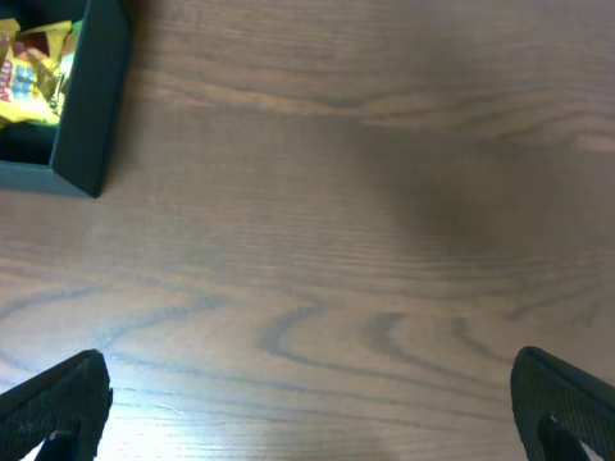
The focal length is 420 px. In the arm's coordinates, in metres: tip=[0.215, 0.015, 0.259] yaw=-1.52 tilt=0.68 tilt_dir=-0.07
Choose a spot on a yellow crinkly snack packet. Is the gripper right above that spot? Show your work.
Yellow crinkly snack packet: pixel (30, 71)
Where the gripper would land: (275, 346)
Offset right in the image ≈ -0.213 m
Offset up in the image ≈ 0.224 m
Image right, in the arm's axes = (cos(yaw), sin(yaw)) = (cos(-1.52), sin(-1.52)) = (0.051, -0.999)
Image up, in the arm's axes = (-sin(yaw), cos(yaw)) = (0.999, 0.051)
Move = offset right × image right + offset up × image up = -0.213 × (0.051, -0.999) + 0.224 × (0.999, 0.051) = (0.213, 0.224) m
Target = tip + move = (0.215, 0.015) + (0.213, 0.224) = (0.428, 0.239) m
Distance to move = √(0.213² + 0.224²) = 0.309 m
Lined up (within 0.02 m)? 0.309 ≥ 0.02, so no
